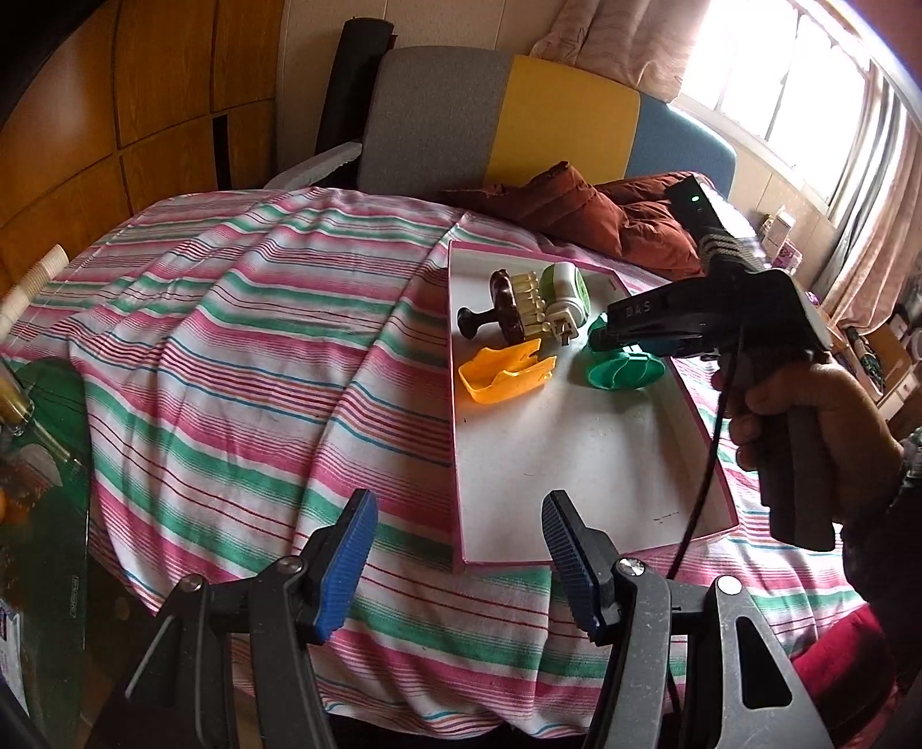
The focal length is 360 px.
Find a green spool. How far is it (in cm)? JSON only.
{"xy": [626, 372], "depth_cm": 25.1}
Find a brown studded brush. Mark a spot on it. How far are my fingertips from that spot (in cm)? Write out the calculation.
Where the fingertips would meet: pixel (457, 495), depth ≈ 13.1 cm
Brown studded brush: pixel (507, 306), depth ≈ 23.3 cm
Forward = object depth - fingertip depth = 23.3 - 13.1 = 10.2 cm
Right of the fingertips ≈ 3.4 cm
Down from the fingertips ≈ -10.0 cm
Distance = sqrt(forward^2 + right^2 + down^2) = sqrt(10.2^2 + 3.4^2 + (-10.0)^2) = 14.7 cm
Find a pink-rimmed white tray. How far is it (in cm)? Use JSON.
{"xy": [582, 473], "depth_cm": 21.4}
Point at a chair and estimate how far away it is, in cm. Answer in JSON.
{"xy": [496, 116], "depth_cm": 71.4}
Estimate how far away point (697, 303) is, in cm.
14.3
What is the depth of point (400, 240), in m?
0.370
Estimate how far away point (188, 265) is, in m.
0.314
